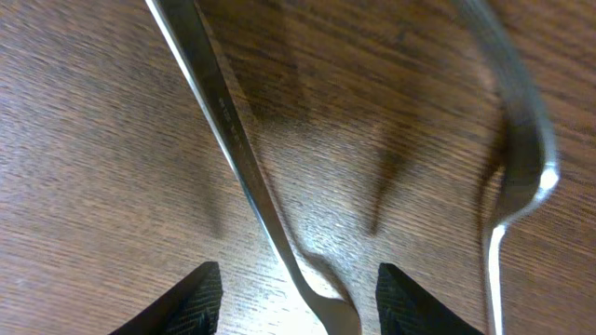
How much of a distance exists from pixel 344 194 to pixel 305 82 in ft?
0.127

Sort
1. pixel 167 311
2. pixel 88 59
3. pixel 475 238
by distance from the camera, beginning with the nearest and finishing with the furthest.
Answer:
pixel 167 311 < pixel 88 59 < pixel 475 238

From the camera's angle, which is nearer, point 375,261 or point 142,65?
point 142,65

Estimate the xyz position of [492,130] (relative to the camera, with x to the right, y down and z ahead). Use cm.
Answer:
(6.1, -1.1, 9.4)

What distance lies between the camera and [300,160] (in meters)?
0.097

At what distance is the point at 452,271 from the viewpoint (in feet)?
0.374

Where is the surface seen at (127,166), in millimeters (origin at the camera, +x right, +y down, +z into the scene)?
(-55, 0, 98)

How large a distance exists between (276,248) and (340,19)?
78mm

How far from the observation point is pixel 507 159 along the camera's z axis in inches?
3.82

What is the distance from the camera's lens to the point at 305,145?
0.312ft

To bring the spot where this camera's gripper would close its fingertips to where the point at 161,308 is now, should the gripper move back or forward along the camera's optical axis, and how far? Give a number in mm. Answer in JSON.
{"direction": "back", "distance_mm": 30}

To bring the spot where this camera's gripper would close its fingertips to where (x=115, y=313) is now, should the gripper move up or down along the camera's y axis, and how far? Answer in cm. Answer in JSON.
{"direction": "down", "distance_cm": 2.5}

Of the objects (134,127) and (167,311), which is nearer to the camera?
(167,311)

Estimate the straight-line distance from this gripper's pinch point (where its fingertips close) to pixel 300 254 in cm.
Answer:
1.7

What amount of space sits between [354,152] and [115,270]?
0.099 meters

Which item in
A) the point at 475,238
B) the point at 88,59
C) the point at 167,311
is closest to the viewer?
the point at 167,311

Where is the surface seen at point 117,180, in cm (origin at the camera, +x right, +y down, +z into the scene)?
(-5.9, 0.5, 10.0)

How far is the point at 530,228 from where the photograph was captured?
0.352 feet

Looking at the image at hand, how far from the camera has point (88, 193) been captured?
0.101 m

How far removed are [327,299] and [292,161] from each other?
0.195 feet

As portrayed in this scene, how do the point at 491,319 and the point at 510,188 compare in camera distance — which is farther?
the point at 491,319

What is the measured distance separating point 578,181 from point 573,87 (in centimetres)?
3.4

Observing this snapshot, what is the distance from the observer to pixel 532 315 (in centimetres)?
12.3

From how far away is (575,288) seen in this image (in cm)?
11.8

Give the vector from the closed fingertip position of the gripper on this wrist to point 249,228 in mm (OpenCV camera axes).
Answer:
(-16, -13, 12)

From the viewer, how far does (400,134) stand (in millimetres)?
94

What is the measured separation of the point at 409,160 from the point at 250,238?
6.0cm
